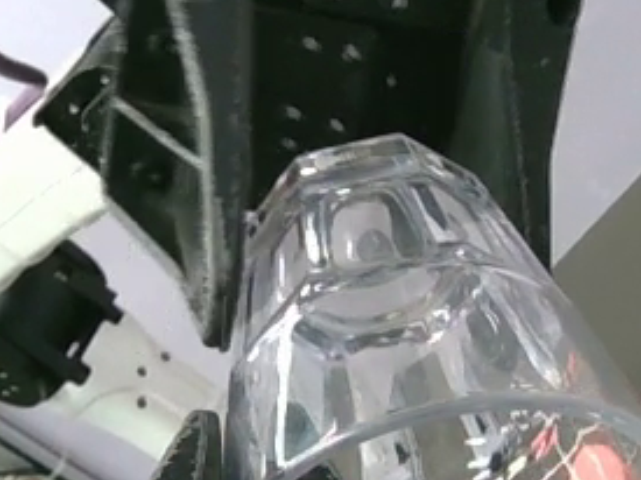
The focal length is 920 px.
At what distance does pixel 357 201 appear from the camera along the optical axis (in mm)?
152

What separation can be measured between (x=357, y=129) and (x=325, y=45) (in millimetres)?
22

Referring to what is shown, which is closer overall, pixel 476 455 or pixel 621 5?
pixel 476 455

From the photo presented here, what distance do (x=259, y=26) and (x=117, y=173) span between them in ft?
0.157

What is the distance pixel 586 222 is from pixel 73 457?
58.1cm

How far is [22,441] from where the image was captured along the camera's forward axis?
915mm

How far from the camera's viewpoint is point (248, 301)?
152 millimetres

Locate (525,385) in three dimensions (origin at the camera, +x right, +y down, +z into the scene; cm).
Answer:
(2.5, 1.8, 11.0)

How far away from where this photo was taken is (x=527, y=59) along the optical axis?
0.196 meters

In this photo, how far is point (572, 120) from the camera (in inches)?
35.33

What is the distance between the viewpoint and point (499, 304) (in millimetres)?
124

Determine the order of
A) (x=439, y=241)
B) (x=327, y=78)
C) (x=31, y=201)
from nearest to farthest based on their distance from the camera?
(x=439, y=241), (x=327, y=78), (x=31, y=201)

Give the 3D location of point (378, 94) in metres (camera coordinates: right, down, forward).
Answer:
(0.014, -0.035, 0.228)

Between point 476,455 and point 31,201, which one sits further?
point 31,201

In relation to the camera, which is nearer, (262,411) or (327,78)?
(262,411)

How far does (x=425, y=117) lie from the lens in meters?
0.232

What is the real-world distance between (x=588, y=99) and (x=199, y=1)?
2.531 feet

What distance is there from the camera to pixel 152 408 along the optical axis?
0.564 meters

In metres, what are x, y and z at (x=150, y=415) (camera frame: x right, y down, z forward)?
(-0.107, 0.110, 0.562)

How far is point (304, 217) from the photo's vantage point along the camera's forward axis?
155mm

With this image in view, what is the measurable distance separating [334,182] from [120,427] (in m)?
0.437

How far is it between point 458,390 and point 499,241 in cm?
4.2

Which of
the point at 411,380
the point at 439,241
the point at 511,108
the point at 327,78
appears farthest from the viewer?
the point at 327,78
